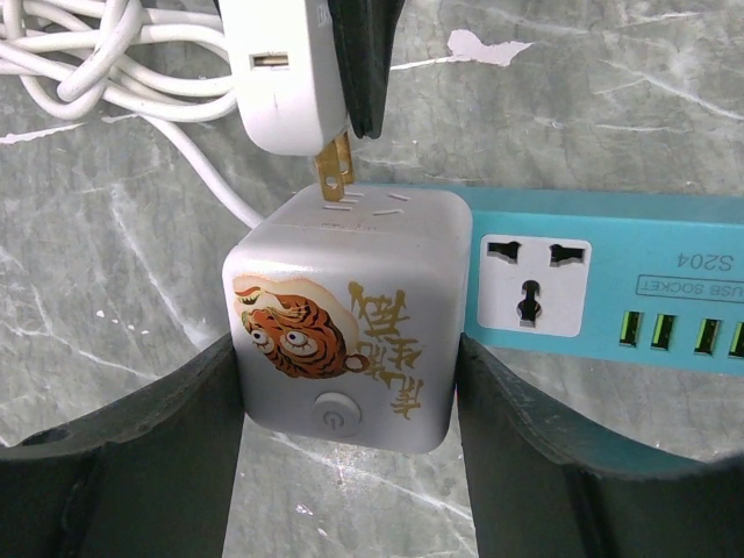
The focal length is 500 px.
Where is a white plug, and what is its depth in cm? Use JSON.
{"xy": [348, 272], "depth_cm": 11.0}
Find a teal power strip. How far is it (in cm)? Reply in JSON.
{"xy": [710, 264], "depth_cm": 14.4}
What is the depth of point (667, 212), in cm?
15.0
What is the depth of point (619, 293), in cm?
15.5
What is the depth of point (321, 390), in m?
0.125
